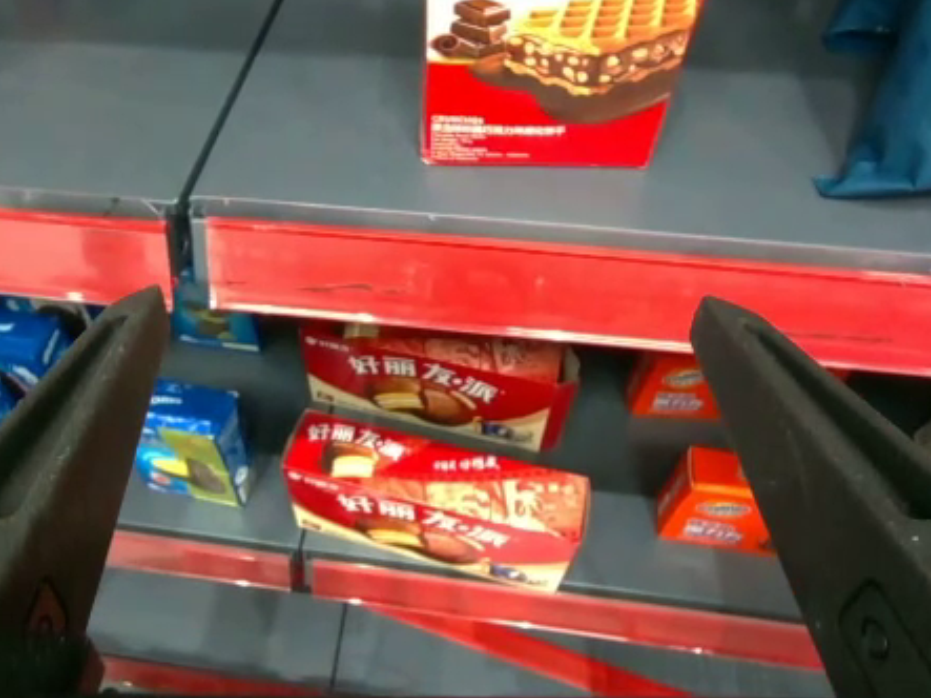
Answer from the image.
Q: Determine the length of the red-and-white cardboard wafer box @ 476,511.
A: 232 millimeters
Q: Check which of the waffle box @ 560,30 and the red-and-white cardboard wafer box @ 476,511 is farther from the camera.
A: the red-and-white cardboard wafer box
